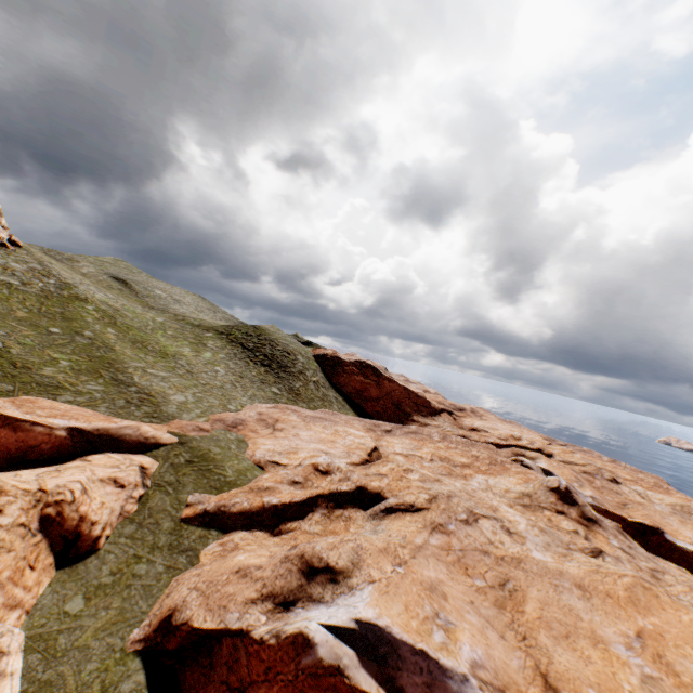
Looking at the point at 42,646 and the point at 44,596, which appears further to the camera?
the point at 44,596

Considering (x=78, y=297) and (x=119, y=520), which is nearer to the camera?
(x=119, y=520)

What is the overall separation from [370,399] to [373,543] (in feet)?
135

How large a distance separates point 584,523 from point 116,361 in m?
45.7

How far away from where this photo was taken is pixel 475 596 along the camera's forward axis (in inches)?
709

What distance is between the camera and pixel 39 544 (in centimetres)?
1539

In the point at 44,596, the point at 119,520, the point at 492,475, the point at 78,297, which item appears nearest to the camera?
the point at 44,596

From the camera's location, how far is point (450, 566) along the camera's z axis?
63.7 feet

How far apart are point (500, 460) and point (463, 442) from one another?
15.8 feet

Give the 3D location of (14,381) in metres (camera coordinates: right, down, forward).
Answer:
(-23.68, 2.51, 24.72)

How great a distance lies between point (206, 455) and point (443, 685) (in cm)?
1976

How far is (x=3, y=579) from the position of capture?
13.5 m

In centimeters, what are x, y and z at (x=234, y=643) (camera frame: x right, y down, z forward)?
(-441, 1169, 1363)

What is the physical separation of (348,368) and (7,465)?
1804 inches

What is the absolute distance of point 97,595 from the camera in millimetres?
15523

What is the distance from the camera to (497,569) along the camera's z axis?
20.4 meters

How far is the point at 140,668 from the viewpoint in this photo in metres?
13.7

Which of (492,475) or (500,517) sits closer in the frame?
(500,517)

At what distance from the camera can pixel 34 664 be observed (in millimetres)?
12602

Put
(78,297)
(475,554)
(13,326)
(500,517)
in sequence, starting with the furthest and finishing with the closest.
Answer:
1. (78,297)
2. (13,326)
3. (500,517)
4. (475,554)

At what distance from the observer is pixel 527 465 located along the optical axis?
4119 cm

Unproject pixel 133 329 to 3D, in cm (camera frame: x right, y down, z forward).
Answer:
(-2591, -204, 4219)

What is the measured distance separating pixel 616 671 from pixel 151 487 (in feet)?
83.4
